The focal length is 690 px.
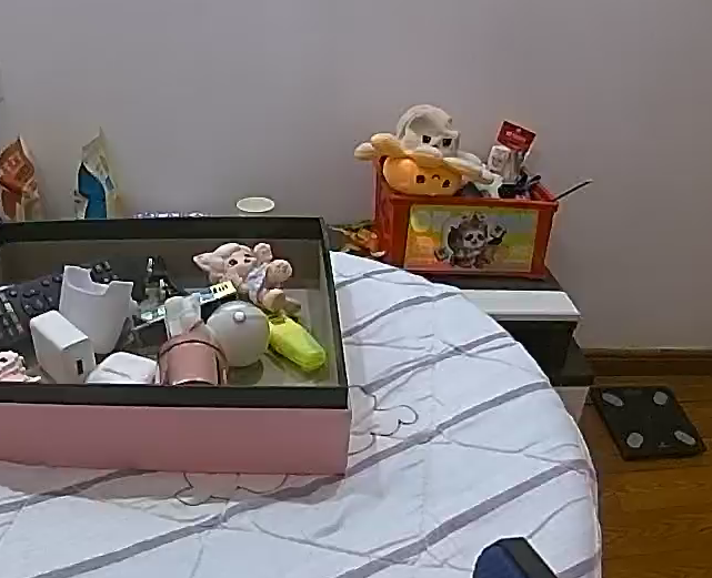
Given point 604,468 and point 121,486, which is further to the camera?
point 604,468

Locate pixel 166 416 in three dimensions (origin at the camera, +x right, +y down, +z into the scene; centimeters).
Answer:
(-10.2, 6.9, 35.5)

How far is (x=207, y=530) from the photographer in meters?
0.335

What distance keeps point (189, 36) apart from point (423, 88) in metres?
0.481

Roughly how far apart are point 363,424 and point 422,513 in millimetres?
81

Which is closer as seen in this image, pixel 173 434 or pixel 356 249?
pixel 173 434

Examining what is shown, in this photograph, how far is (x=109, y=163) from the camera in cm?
134.2

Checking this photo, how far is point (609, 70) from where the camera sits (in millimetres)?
1397

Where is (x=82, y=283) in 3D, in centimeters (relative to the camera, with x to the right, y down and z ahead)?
(-19.7, -0.6, 47.0)

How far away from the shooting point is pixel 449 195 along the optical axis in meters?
1.225

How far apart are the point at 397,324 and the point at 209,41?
3.134 feet

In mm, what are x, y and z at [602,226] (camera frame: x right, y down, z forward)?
(599, -154, 1572)

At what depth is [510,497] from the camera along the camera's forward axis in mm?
374

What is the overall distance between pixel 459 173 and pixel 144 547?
38.81 inches

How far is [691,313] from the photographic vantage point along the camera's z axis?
1725 mm

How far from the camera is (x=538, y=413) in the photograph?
1.463 ft

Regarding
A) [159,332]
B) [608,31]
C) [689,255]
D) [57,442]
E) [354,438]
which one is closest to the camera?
[57,442]

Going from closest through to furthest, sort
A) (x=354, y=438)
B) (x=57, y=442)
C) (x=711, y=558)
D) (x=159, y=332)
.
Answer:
(x=57, y=442)
(x=354, y=438)
(x=159, y=332)
(x=711, y=558)

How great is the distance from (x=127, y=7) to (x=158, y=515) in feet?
3.783

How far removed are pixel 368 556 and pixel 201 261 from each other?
0.918 feet

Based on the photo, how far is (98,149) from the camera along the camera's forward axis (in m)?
1.265

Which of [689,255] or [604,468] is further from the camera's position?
[689,255]

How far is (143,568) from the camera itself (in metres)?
0.308
